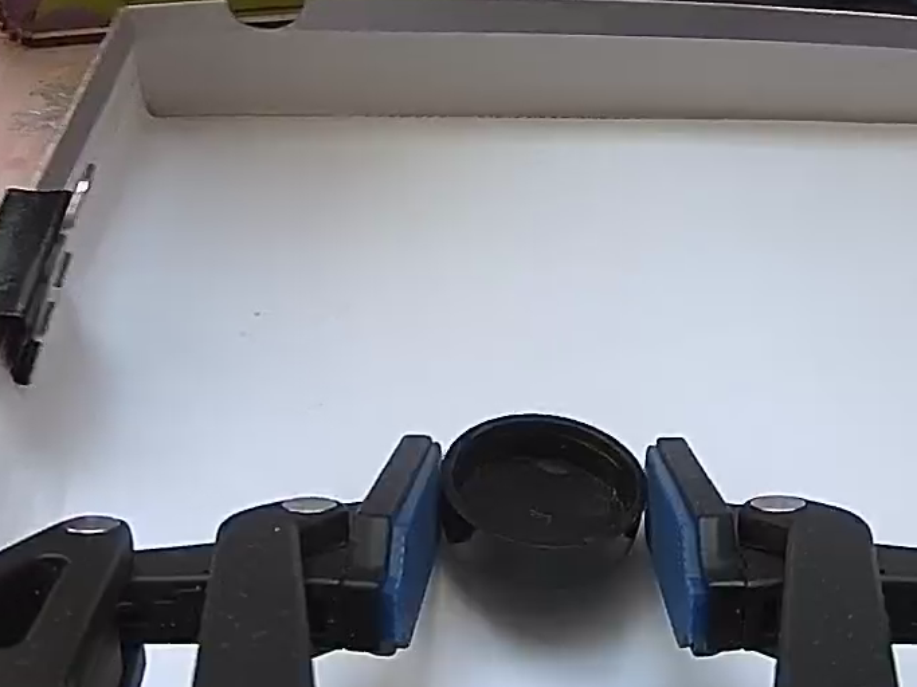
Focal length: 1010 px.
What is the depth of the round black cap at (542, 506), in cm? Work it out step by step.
Real size ≈ 2.9 cm
Opposite edges: (542, 415), (542, 583)
Apparent size = 583 - 415 = 168 px
Depth = focal length * real size / apparent size = 1010 * 2.9 / 168 = 17.4 cm
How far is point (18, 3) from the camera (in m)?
0.271
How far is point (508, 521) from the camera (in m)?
0.159
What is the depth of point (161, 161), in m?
0.234
